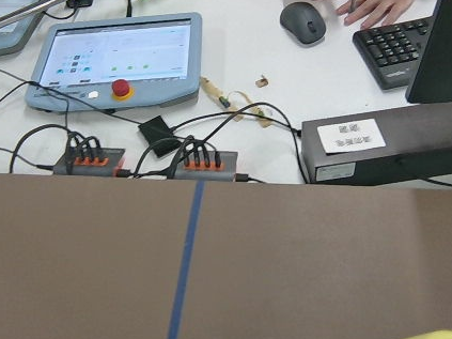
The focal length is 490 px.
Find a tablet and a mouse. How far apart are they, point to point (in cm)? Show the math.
Tablet: at (117, 58), depth ≈ 87.2 cm
Mouse: at (301, 24), depth ≈ 89.3 cm
Difference in the image plane ≈ 33.6 cm
Depth difference = 89.3 − 87.2 = 2.1 cm
Straight-line distance = √(difference in the image plane² + depth difference²) = √(33.6² + 2.1²) = 33.7 cm
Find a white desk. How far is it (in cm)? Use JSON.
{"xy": [240, 0], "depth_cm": 100.0}
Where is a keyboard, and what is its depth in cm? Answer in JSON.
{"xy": [400, 49], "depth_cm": 83.8}
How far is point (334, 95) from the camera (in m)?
0.807
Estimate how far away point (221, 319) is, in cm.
48.6
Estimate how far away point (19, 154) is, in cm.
78.3
